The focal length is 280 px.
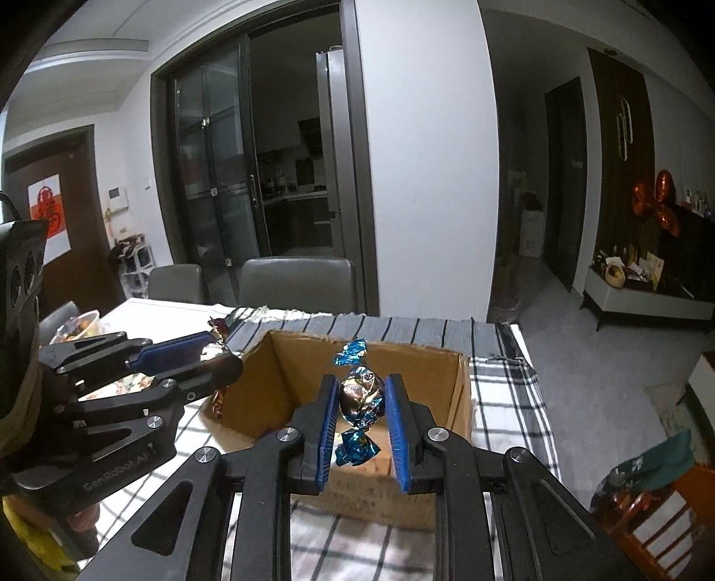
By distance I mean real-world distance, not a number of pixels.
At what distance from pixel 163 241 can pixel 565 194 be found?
3694 mm

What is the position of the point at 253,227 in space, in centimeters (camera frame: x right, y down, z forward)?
(-67.6, -50.3, 158.5)

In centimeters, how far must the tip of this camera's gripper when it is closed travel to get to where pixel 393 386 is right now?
2.4

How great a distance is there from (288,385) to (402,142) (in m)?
1.128

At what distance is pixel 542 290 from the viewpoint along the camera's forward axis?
2.164 meters

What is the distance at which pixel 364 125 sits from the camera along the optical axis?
1057mm

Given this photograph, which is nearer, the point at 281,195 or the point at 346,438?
the point at 346,438

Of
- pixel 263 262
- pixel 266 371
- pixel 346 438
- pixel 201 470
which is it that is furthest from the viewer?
pixel 263 262

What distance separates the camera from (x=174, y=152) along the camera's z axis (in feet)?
4.604

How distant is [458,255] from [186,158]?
186.5cm

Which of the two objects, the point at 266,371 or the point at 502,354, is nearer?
the point at 266,371

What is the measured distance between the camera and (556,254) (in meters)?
2.437

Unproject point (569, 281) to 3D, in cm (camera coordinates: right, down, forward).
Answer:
(204.3, -25.7, 213.7)

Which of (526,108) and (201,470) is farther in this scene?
(526,108)

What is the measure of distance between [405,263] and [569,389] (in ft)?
3.848

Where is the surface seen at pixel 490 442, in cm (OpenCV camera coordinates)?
(17.5, 18.3, 31.3)

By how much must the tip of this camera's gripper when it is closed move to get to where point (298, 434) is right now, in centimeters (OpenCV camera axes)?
(-2.0, 0.2, -5.2)

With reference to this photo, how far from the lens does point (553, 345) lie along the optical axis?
4.950 feet

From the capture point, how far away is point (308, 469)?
0.219 ft

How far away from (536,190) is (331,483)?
3.572 m

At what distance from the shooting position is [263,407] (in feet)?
1.037

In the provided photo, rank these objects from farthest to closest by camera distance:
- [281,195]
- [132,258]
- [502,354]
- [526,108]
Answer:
[281,195]
[526,108]
[132,258]
[502,354]

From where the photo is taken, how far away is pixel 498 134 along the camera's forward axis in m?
0.924

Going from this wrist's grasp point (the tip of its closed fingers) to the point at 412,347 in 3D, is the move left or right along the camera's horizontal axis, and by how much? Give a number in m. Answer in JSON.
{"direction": "right", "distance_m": 0.051}

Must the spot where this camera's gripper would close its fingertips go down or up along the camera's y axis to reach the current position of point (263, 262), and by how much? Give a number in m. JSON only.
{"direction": "up", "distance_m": 0.168}

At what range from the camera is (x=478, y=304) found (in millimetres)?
1362

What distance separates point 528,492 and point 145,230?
8.197 feet
